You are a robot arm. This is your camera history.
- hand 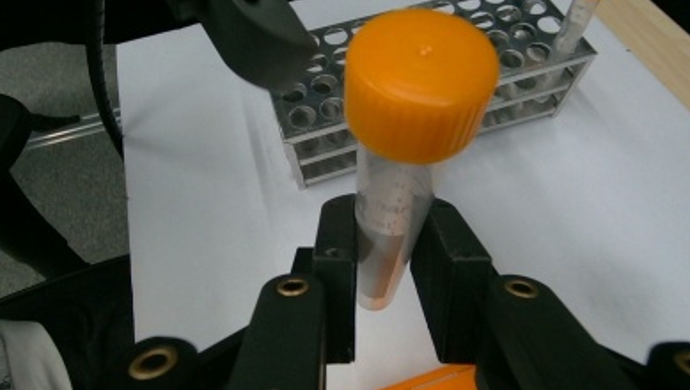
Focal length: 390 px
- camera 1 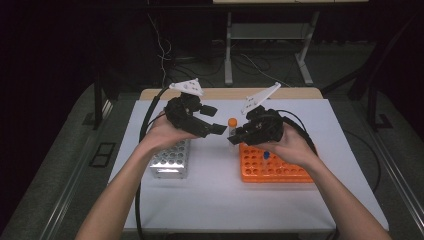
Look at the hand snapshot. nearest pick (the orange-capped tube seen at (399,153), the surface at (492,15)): the orange-capped tube seen at (399,153)
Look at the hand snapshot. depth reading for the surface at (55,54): 1.455 metres
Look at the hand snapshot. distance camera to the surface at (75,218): 1.109 metres
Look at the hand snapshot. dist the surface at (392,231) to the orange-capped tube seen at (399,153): 0.029 metres
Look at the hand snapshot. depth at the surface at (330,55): 0.300 metres
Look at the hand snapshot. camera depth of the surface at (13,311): 0.455 metres
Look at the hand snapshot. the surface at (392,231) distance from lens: 0.073 metres
